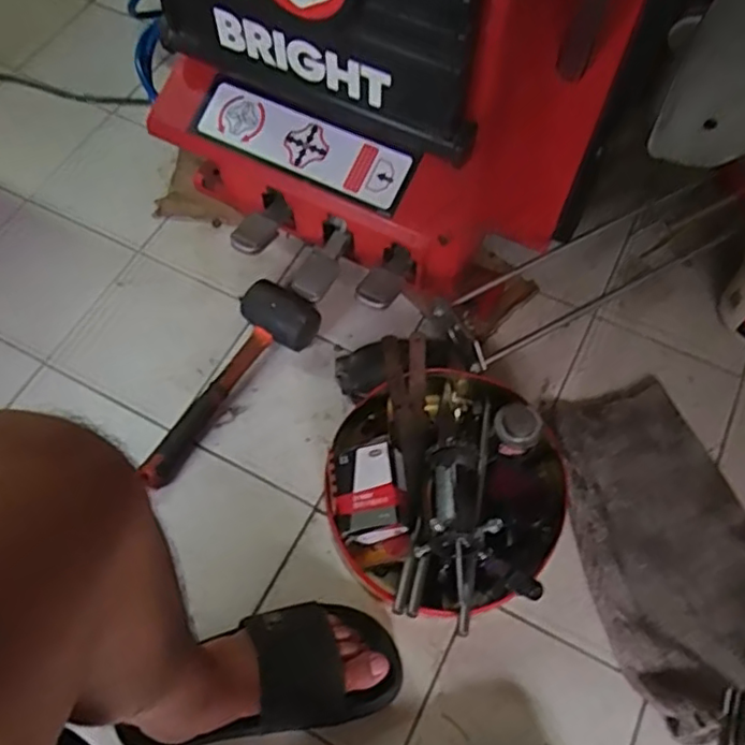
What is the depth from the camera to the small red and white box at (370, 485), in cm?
69.9
